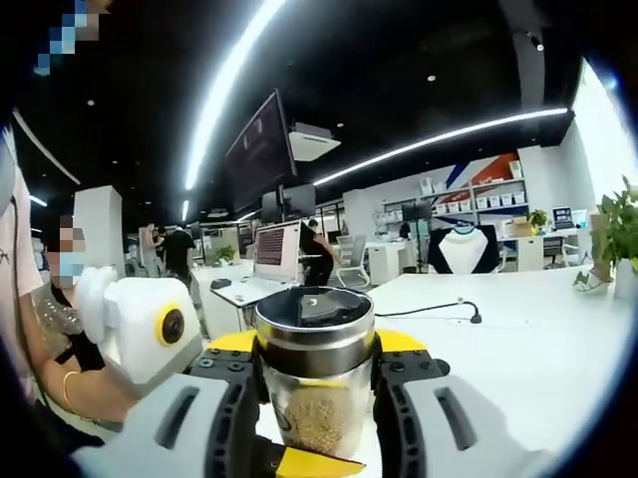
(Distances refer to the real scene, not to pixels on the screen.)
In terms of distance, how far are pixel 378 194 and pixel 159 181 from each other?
19.440ft

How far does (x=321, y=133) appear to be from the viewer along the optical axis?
296.2 centimetres

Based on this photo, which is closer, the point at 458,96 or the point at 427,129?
the point at 458,96

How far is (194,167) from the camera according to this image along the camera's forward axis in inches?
141.01

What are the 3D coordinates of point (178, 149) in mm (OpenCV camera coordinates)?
(-2354, -1513, 2802)

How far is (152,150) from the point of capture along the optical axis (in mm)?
2519

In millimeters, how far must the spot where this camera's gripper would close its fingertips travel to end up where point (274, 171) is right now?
661

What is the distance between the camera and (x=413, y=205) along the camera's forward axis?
3629 mm

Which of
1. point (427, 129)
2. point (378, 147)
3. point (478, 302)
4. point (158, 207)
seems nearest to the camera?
point (478, 302)

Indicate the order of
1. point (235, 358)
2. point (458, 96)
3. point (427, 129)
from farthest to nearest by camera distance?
point (427, 129) → point (458, 96) → point (235, 358)

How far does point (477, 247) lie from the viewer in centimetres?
94.8

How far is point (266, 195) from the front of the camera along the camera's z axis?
2.214 metres

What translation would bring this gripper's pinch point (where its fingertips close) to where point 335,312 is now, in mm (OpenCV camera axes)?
(-3, -23, -41)

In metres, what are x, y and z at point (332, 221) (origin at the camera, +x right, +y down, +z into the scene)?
(0.482, -0.488, 6.229)

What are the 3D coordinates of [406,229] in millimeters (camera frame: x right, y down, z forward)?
(2491, -233, 5441)

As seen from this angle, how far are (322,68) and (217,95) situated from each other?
1173 millimetres

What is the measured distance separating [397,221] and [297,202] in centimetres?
423.6

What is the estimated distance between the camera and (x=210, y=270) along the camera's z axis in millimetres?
2503

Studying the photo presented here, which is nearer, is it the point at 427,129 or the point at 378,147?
the point at 427,129

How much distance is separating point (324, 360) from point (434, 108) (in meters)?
3.708

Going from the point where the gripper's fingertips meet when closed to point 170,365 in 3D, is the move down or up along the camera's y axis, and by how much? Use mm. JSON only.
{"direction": "down", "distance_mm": 24}

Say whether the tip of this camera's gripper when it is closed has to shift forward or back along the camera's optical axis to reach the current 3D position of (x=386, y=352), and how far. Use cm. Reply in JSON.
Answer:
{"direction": "back", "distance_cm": 5.2}

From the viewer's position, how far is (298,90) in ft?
7.004

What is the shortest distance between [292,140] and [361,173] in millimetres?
3329

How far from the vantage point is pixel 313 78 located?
1.935m

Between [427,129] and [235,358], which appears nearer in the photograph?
[235,358]

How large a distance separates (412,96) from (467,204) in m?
3.025
